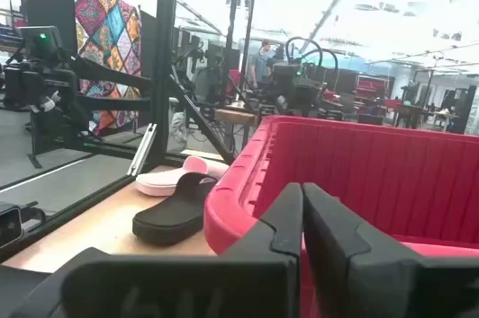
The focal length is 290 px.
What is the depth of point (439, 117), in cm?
473.7
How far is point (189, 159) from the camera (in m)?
0.680
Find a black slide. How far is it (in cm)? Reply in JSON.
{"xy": [169, 222], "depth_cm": 44.2}
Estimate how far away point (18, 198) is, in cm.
206.9
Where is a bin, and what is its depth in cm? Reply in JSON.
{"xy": [457, 192], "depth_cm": 53.3}
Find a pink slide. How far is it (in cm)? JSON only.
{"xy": [156, 183], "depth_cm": 58.6}
